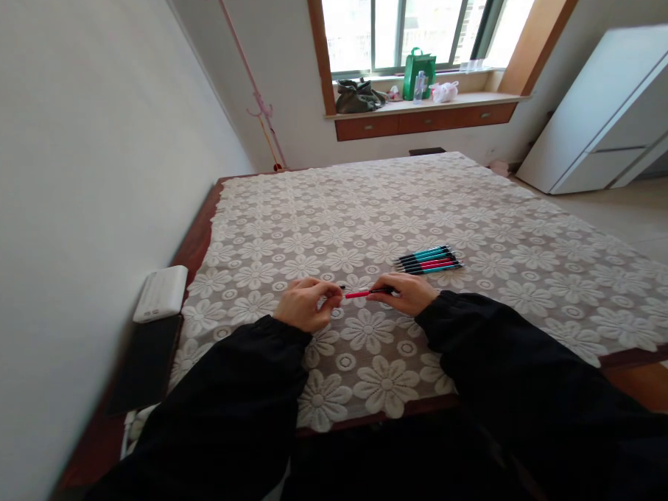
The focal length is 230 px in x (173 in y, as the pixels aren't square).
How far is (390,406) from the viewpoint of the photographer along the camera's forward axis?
28.7 cm

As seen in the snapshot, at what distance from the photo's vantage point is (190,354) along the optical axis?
1.249 feet

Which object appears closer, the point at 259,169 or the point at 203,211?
the point at 203,211

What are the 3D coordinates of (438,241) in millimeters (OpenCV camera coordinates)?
(240, -27, 503)

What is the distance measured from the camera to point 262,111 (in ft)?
4.519

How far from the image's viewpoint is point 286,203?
2.356 ft

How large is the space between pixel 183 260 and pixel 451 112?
6.870 ft

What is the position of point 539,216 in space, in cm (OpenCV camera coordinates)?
(52.1, -11.2, 53.0)

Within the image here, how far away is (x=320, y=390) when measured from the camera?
1.035ft

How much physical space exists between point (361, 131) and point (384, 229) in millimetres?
1546

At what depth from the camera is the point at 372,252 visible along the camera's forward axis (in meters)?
0.503

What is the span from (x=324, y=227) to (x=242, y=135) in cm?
136.9

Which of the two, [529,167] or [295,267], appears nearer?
[295,267]

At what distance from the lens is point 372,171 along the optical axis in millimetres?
830

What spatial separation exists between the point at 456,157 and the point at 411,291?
2.829 ft

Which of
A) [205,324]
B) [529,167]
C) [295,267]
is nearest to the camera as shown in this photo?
[205,324]

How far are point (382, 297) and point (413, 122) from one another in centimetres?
190.8

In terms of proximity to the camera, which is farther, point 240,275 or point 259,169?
point 259,169

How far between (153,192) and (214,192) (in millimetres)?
252

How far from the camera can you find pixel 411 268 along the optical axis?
17.57 inches

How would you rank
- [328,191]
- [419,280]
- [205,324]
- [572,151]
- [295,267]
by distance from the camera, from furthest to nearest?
[572,151], [328,191], [295,267], [205,324], [419,280]

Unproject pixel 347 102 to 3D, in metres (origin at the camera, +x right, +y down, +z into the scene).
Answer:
(0.092, -1.290, 1.519)

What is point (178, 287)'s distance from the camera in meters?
0.485
